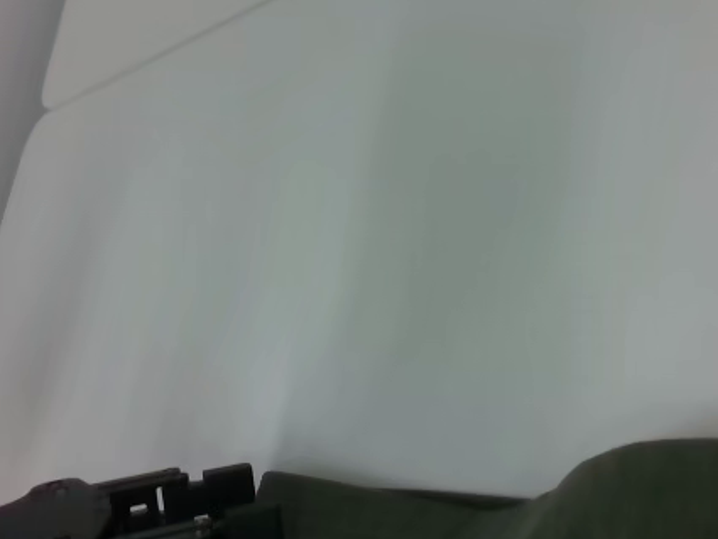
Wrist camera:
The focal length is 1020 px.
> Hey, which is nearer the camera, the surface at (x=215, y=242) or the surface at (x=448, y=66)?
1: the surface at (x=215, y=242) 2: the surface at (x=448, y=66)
2
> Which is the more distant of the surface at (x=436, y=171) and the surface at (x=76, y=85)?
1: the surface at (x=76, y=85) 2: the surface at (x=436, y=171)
1
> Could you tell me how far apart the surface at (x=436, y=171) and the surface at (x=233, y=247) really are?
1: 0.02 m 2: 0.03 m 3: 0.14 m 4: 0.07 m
3
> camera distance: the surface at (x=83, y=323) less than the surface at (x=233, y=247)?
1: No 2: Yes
1
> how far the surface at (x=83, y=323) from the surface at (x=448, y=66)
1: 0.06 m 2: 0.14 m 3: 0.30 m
3
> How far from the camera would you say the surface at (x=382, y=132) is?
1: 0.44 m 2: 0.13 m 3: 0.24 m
1
